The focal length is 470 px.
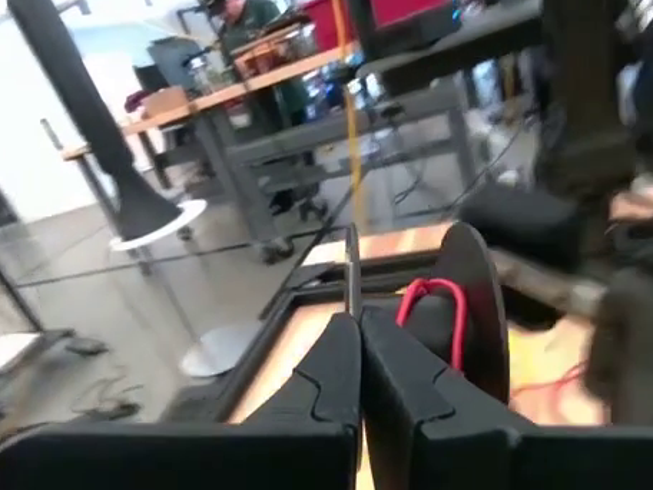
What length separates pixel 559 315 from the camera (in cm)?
18.7

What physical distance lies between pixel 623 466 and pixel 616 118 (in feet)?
1.560

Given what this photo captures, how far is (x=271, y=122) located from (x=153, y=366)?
1.441 metres

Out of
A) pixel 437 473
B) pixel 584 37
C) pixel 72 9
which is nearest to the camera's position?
pixel 437 473

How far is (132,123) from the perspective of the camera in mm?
2575

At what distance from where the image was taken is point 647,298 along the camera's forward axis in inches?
5.15

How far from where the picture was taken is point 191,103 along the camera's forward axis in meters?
2.319

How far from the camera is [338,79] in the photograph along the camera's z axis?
3.011ft

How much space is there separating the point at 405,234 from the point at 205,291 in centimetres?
212.9

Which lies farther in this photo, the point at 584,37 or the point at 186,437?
the point at 584,37

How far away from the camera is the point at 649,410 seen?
0.126 metres

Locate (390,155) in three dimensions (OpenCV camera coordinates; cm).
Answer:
(30.1, -42.5, 221.4)

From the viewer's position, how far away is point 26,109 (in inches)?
189.35

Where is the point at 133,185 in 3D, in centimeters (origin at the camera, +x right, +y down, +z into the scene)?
(-71.4, -22.0, 170.1)

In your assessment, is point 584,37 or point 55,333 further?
point 55,333

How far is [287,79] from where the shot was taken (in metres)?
2.183

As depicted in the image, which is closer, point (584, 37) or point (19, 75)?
point (584, 37)

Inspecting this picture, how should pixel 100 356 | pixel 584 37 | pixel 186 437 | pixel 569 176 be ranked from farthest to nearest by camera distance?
pixel 100 356 → pixel 569 176 → pixel 584 37 → pixel 186 437

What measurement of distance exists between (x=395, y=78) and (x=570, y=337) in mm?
585

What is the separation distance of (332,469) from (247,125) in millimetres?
2596

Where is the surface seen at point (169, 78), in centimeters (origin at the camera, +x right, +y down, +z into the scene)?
(-119.9, -127.4, 351.5)

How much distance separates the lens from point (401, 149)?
2.208m

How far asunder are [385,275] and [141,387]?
5.678 ft
